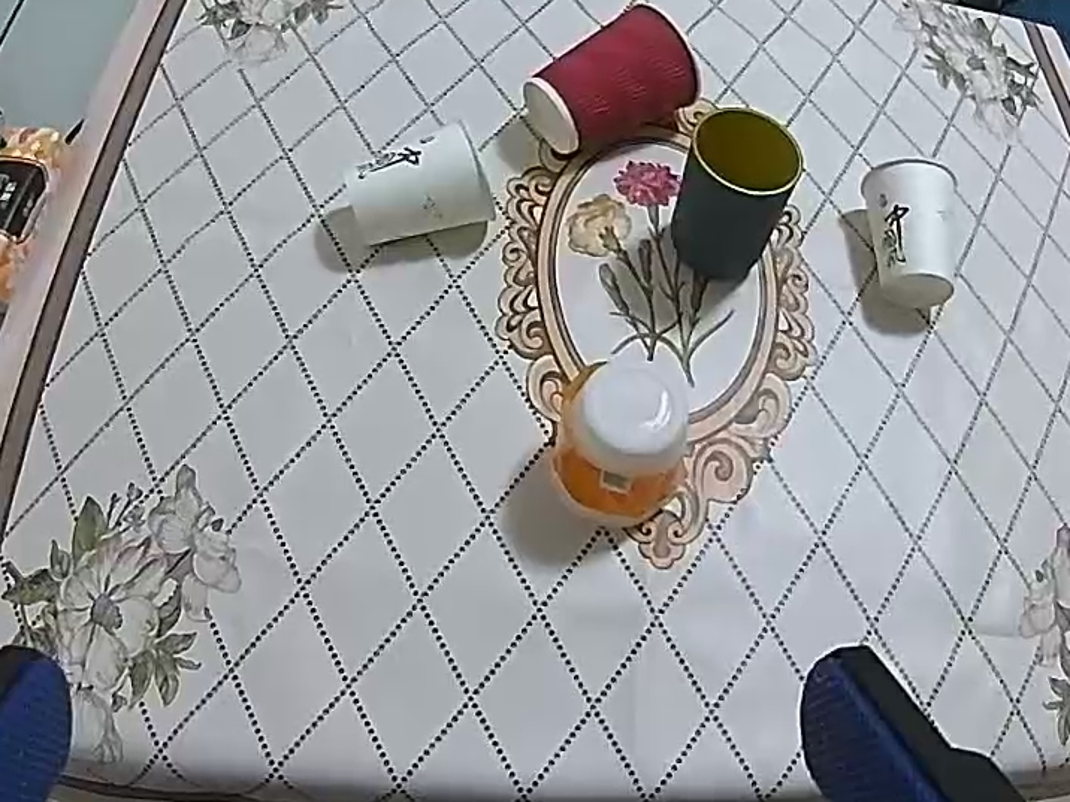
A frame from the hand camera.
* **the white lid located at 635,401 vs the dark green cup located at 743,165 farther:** The dark green cup.
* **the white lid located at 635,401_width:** 64mm.
